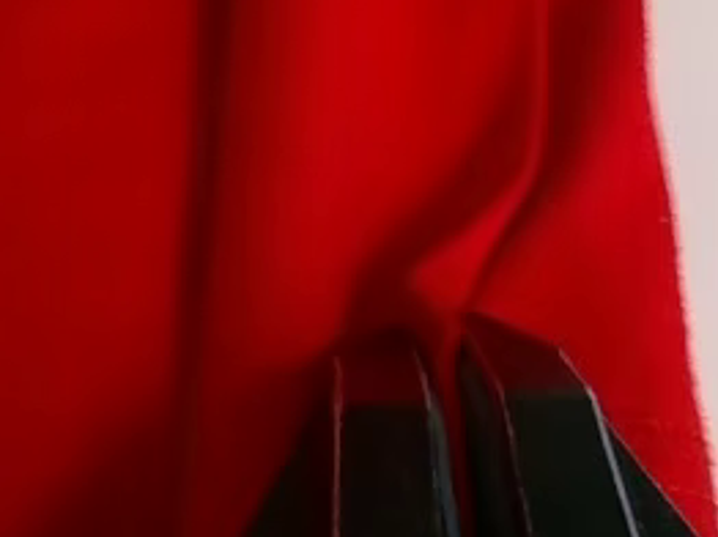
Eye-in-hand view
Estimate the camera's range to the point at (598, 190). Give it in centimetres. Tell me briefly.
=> From where the picture was taken, the point at (598, 190) is about 10.7 centimetres away.
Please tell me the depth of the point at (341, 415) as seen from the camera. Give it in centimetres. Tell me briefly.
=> The estimated depth of the point at (341, 415) from the camera is 7.5 centimetres.
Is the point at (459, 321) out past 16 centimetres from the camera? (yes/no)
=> No
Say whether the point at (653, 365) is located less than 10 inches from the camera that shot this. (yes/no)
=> Yes
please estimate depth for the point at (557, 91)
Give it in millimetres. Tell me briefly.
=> The point at (557, 91) lies at roughly 111 millimetres from the camera.
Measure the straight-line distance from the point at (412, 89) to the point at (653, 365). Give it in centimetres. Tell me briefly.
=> distance from the point at (412, 89) to the point at (653, 365) is roughly 3.6 centimetres
